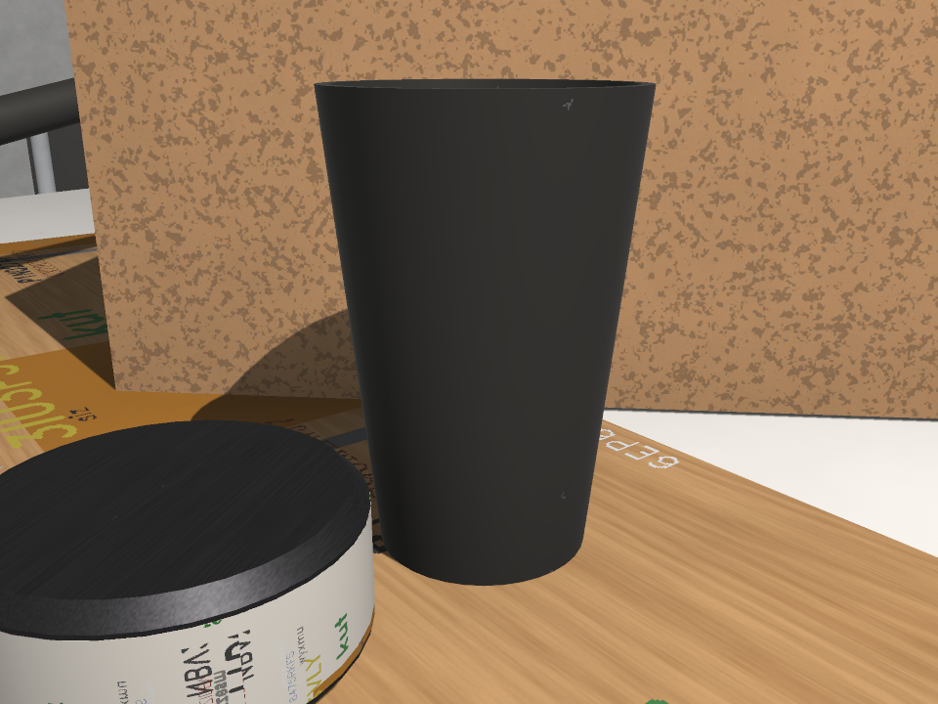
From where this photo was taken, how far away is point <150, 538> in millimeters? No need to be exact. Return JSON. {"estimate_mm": 167}
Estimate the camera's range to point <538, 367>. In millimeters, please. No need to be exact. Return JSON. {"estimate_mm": 193}
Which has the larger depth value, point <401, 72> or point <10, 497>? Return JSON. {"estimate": "point <401, 72>"}
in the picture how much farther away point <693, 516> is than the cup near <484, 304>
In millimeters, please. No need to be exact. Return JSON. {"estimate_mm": 61}
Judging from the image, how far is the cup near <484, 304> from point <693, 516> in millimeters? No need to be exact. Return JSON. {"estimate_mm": 101}
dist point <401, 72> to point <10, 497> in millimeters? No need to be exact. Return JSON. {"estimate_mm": 178}
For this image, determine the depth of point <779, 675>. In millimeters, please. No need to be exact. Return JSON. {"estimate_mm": 183}
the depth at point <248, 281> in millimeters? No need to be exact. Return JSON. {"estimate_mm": 320}
